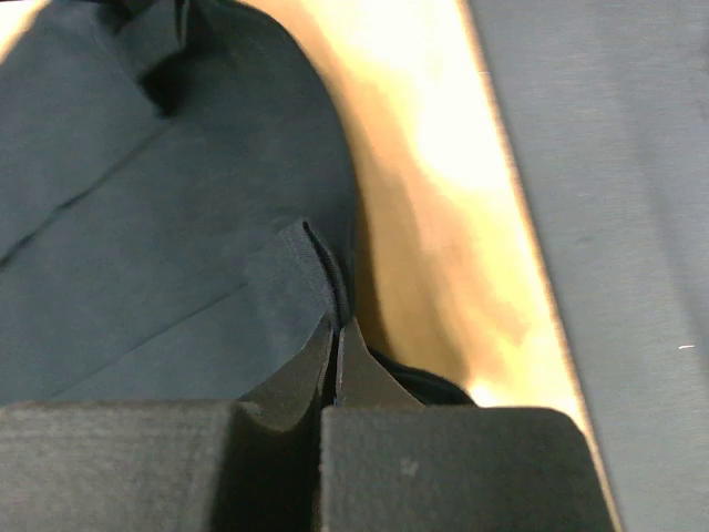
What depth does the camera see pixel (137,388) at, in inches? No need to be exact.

9in

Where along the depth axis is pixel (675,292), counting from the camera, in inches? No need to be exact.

6in

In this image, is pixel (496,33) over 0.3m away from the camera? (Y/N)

N

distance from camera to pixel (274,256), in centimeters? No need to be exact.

19cm

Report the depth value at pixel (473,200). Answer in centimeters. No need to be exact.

17cm

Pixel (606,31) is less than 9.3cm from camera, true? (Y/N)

N

